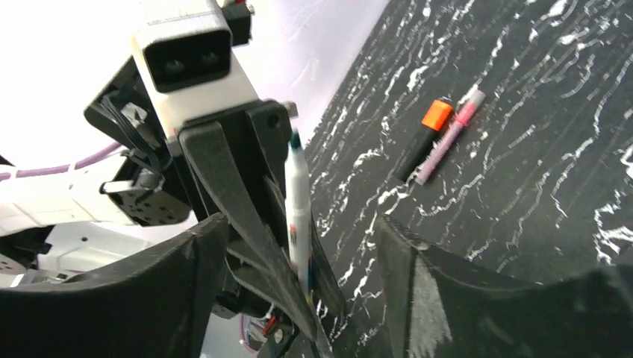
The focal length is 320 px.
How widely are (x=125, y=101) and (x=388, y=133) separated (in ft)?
1.162

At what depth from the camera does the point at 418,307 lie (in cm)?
8.2

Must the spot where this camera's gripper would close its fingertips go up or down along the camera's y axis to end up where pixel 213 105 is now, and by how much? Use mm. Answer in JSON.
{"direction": "up", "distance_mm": 62}

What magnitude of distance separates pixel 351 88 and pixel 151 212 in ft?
1.564

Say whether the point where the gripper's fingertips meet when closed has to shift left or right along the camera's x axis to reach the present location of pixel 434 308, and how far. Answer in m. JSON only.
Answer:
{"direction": "right", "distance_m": 0.034}

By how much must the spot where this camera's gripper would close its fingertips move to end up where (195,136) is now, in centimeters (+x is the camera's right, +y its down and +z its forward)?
(-5.4, -4.1, 1.5)

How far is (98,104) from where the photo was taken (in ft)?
0.722

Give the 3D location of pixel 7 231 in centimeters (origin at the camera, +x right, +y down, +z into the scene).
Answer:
(-33.7, 5.4, 34.9)

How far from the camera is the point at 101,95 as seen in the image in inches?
8.34

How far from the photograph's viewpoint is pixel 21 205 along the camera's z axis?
1.043 ft

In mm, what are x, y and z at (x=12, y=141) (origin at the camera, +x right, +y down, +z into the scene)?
(-577, -78, 606)

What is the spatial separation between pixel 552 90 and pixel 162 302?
0.346 m

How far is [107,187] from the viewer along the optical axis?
0.956 feet

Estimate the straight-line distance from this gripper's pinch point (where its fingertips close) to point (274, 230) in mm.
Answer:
44

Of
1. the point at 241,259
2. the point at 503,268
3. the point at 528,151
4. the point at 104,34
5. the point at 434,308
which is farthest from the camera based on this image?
the point at 104,34

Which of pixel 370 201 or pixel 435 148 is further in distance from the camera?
pixel 370 201

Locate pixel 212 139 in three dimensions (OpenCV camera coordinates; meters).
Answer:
(-0.054, -0.022, 0.168)

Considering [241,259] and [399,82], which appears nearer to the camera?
[241,259]

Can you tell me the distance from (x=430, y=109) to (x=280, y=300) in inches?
12.22

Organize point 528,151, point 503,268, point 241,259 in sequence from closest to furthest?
point 241,259
point 503,268
point 528,151

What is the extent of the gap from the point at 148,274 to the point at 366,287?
34.2cm

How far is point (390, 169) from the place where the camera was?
44.3cm

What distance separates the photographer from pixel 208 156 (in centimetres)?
16.7

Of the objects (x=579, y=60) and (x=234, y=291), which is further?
(x=234, y=291)

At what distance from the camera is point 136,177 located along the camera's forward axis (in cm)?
29.2

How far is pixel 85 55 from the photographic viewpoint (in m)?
0.594

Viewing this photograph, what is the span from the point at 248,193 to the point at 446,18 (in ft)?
1.469
